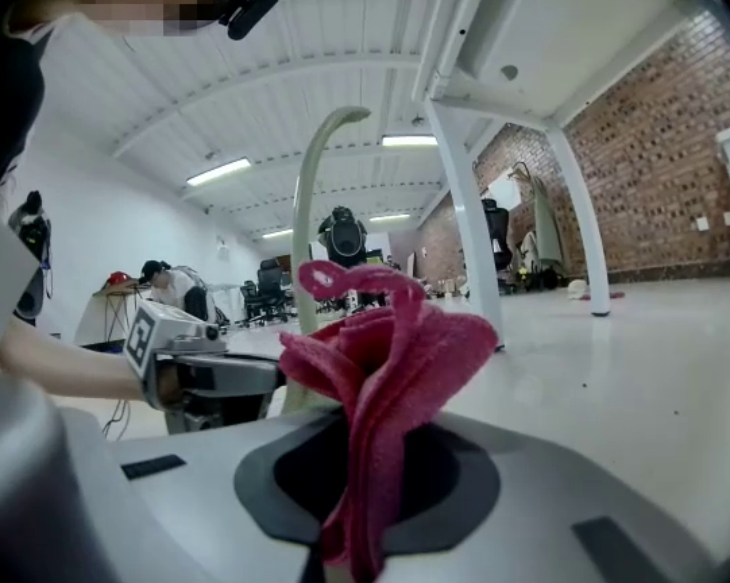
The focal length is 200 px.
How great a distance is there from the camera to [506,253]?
199.8 centimetres

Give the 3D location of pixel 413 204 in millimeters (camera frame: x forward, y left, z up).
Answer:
(5750, -1445, 2627)

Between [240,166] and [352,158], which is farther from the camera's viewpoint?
[352,158]

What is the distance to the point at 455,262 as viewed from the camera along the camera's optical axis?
454.1 centimetres

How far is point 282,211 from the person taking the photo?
5082 millimetres

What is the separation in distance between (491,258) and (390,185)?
501.7 cm

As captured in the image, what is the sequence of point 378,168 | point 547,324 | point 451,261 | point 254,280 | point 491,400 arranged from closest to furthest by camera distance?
point 491,400
point 547,324
point 378,168
point 451,261
point 254,280

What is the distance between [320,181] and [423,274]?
4.342 meters

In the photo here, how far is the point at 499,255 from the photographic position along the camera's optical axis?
199.0 centimetres

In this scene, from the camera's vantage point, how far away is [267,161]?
318.8cm

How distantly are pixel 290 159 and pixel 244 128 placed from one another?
1.000 m

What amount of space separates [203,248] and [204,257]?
0.186m

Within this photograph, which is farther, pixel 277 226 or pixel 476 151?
pixel 277 226

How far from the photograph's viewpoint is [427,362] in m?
0.072

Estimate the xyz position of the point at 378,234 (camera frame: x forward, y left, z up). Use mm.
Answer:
(6087, -410, 1763)

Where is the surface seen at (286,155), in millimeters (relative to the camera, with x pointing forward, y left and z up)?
(3166, 1410, 2449)

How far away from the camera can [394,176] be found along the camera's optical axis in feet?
14.183

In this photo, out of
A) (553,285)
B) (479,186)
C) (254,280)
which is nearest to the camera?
(553,285)

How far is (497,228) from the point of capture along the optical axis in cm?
203.7

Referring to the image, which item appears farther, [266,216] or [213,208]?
[266,216]

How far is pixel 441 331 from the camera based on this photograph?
0.243 ft

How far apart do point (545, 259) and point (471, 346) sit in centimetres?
234.0

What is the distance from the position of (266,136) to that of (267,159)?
0.572 metres
